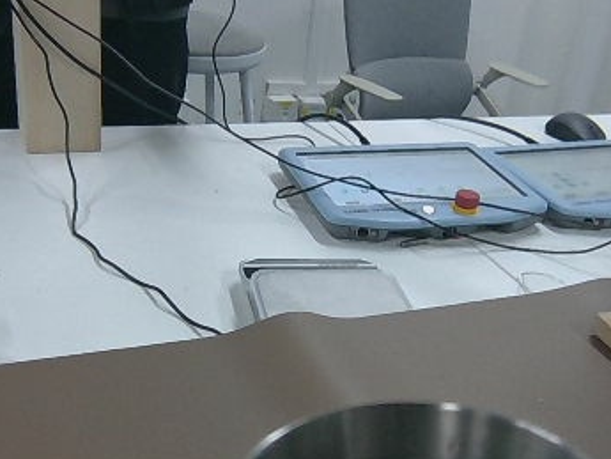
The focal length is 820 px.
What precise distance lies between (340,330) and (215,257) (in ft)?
1.068

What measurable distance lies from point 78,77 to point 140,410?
2.173 ft

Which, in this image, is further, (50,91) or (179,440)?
(50,91)

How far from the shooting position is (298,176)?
3.380ft

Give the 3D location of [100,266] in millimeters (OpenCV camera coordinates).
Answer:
(-204, 37, 827)

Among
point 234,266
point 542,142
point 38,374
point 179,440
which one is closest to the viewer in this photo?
point 179,440

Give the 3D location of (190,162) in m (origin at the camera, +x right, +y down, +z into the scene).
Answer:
(-0.152, -0.089, 1.102)

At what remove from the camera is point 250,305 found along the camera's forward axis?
753 mm

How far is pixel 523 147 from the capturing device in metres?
1.224

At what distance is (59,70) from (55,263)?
1.003 feet

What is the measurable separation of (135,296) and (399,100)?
1310mm

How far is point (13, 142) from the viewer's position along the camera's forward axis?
1086mm

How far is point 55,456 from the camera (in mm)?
432

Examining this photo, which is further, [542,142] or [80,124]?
[542,142]

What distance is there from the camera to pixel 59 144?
1.065 meters

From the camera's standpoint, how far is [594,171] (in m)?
1.170

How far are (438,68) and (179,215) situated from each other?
4.785 feet

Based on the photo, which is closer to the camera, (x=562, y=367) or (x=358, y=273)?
(x=562, y=367)

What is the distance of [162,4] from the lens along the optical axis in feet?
4.556

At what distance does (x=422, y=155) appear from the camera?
113.0cm

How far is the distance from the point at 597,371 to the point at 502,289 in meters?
0.320

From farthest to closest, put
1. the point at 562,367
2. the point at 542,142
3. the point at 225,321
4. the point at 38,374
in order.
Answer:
the point at 542,142
the point at 225,321
the point at 562,367
the point at 38,374

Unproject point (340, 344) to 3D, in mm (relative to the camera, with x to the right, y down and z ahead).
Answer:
(24, 78, 555)
